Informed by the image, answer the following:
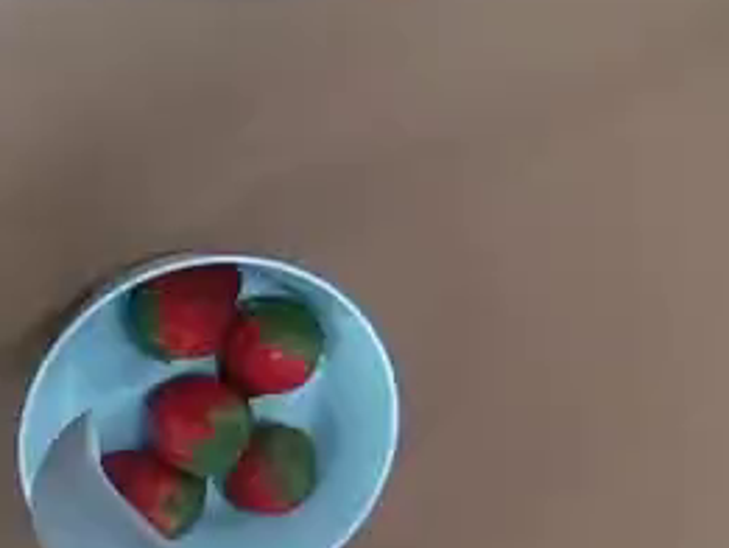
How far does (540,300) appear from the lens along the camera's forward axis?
1.350ft

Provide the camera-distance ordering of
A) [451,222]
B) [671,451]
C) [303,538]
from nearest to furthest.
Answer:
[303,538], [451,222], [671,451]

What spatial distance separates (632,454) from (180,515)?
19.7 cm

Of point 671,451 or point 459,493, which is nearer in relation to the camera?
point 459,493

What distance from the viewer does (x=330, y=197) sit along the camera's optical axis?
372 mm

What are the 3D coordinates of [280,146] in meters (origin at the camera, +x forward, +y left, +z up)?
(0.362, 0.028, 0.042)

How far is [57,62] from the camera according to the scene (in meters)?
0.330

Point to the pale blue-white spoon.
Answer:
(121, 546)

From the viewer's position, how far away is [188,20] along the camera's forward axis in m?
0.341

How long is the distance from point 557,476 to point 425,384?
2.94 inches

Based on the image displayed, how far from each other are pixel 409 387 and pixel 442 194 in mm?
72

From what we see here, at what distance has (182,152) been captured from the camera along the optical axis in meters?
0.351

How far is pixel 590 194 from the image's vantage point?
0.407 meters

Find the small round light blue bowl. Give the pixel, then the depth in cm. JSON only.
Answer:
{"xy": [339, 487], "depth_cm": 36.1}

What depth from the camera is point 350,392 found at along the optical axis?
1.189ft

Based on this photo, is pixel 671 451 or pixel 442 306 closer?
pixel 442 306

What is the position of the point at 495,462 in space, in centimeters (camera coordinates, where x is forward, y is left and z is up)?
(42.4, -5.1, -7.4)

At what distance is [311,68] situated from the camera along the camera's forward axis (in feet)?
1.177

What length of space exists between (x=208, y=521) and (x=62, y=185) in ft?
0.408
